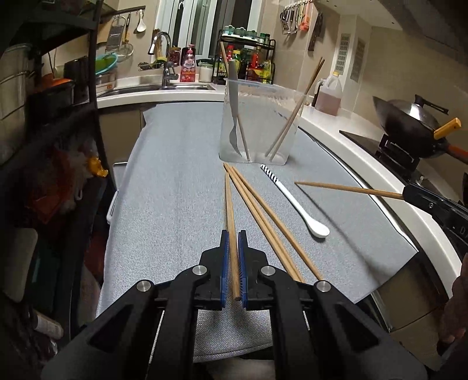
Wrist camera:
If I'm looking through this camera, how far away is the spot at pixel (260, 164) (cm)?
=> 35.0 cm
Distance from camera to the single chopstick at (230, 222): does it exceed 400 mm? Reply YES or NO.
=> NO
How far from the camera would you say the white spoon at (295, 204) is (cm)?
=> 25.9 cm
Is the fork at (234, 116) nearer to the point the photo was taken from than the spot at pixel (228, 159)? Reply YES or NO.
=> YES
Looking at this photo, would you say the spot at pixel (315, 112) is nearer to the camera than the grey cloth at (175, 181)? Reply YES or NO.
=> NO
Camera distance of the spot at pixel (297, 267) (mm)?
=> 182 mm
